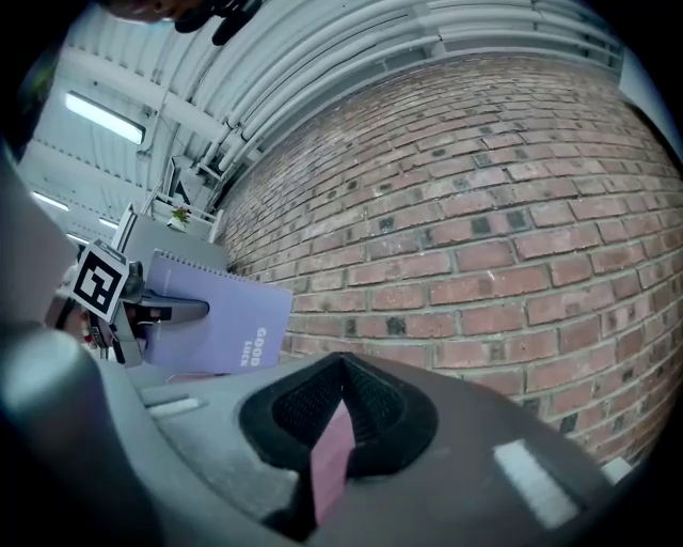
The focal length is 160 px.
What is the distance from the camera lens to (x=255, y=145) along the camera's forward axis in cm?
118.8

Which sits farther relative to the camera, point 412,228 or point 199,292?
point 412,228

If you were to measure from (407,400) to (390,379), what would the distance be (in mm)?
18

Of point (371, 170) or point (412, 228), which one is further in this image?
point (371, 170)

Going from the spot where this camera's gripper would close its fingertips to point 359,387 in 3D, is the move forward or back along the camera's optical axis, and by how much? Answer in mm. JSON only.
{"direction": "back", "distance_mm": 21}

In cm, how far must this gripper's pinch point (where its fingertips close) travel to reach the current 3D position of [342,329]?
27.5

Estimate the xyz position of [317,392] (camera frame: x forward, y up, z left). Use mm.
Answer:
(77, -66, 13)

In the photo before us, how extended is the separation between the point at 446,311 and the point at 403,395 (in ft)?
0.87

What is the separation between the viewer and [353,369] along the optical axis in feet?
0.30

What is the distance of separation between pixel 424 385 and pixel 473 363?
0.861ft

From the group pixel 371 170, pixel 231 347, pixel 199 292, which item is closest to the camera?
pixel 199 292

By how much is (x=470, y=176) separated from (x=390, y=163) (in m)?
0.23

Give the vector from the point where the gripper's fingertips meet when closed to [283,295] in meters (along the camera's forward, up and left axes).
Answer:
(0.186, 0.011, 0.102)

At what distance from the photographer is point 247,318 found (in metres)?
0.25

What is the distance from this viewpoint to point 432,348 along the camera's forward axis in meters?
0.26

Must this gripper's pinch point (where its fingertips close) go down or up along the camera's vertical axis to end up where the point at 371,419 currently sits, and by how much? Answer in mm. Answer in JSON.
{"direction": "down", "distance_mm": 30}

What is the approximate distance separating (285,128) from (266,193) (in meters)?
0.92

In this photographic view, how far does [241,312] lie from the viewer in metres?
0.24

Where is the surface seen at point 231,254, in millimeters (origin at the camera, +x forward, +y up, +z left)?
(921, 120, 712)

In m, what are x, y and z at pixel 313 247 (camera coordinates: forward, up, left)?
(0.492, 0.081, 0.087)

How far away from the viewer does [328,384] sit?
87 mm

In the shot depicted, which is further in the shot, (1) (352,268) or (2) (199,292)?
(1) (352,268)

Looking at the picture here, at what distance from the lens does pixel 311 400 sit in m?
0.07

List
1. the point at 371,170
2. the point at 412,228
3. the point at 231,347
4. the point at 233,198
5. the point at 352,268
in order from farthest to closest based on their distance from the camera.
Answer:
the point at 233,198
the point at 371,170
the point at 352,268
the point at 412,228
the point at 231,347

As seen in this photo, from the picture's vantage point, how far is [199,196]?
1.53 meters

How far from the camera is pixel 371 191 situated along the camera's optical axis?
0.42 meters

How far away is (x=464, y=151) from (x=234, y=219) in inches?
55.33
